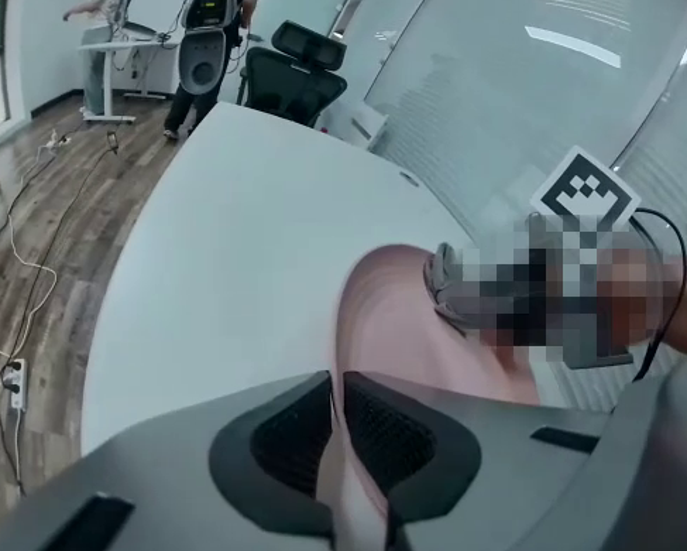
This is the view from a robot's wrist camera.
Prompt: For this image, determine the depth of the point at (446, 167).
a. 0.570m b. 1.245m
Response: a.

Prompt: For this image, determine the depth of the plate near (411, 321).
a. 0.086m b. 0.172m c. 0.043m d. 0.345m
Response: b.

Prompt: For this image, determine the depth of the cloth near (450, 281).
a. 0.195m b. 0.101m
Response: a.

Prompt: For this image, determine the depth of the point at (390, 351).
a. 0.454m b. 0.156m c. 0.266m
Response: b.

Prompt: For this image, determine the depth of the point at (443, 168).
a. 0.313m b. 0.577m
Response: b.

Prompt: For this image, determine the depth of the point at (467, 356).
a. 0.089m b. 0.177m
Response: b.

